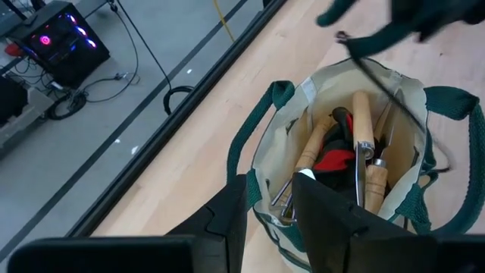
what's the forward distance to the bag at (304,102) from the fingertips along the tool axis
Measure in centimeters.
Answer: Roughly 14.8 cm.
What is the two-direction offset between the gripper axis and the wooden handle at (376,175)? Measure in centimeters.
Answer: The gripper should go 10.1 cm to the right and 4.5 cm down.
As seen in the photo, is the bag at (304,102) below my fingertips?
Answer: No.
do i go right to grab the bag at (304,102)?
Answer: Yes.
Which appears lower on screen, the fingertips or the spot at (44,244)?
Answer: The spot at (44,244) is lower in the camera image.
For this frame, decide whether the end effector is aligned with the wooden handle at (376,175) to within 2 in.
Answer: No.
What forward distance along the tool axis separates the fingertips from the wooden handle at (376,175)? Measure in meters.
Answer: It's 0.088 m.
